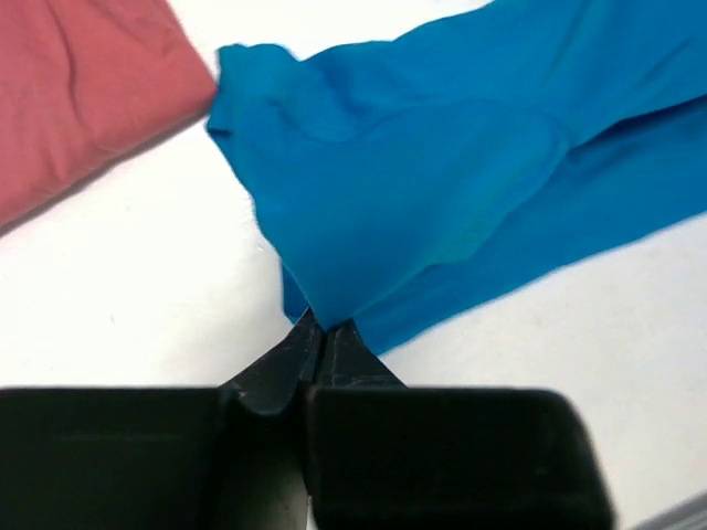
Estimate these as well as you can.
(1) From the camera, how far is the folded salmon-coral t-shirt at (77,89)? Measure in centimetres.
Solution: 26.5 centimetres
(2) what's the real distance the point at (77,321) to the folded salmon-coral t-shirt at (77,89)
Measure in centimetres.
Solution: 16.2 centimetres
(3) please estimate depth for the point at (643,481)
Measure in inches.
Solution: 14.0 inches
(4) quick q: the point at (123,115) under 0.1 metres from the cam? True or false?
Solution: False
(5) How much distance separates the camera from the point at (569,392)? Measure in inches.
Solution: 13.5 inches
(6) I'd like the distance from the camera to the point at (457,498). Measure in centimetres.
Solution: 3.0 centimetres
